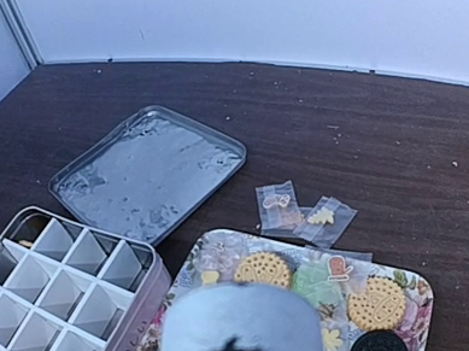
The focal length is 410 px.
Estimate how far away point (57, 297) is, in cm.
32.4
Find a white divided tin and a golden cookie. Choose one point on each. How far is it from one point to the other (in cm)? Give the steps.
White divided tin: pixel (57, 304), depth ≈ 32.3 cm
Golden cookie: pixel (263, 267), depth ≈ 33.5 cm
Offset across the image ≈ 18.1 cm
Depth offset = 33.5 - 32.3 = 1.2 cm
Straight-line distance = √(offset across the image² + depth offset²) = √(18.1² + 1.2²) = 18.1 cm
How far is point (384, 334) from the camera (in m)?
0.281
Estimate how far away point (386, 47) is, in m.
0.527
